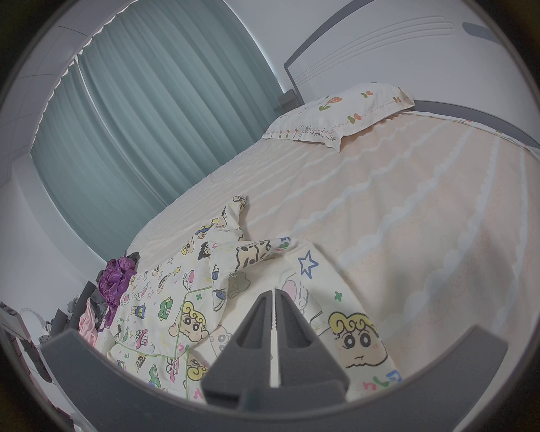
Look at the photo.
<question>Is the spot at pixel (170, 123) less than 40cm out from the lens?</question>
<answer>Nope</answer>
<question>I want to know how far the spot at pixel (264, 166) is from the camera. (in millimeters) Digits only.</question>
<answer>476</answer>
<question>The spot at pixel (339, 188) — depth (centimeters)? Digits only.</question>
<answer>21.2</answer>
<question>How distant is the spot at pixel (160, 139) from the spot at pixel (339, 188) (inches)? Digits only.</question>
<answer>62.1</answer>
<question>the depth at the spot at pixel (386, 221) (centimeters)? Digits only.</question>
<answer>13.3</answer>
